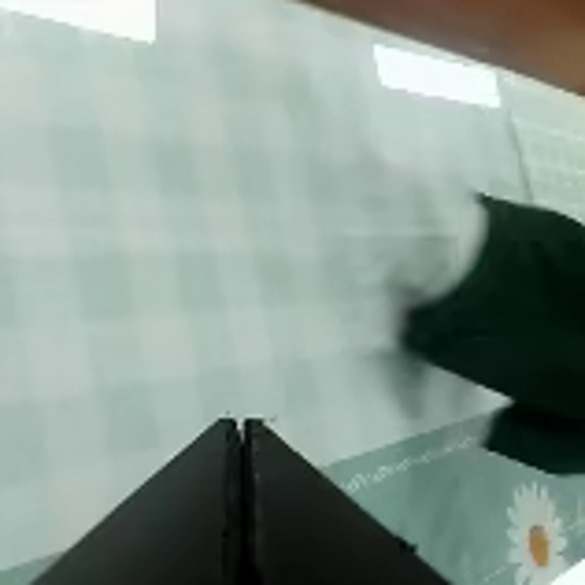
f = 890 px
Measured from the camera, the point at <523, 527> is 798 millimeters away.
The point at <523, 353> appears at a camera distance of 642 millimeters.
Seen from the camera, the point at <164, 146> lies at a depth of 574 millimeters.
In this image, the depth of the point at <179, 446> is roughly 517 millimeters.
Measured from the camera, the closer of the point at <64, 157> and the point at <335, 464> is the point at <64, 157>.
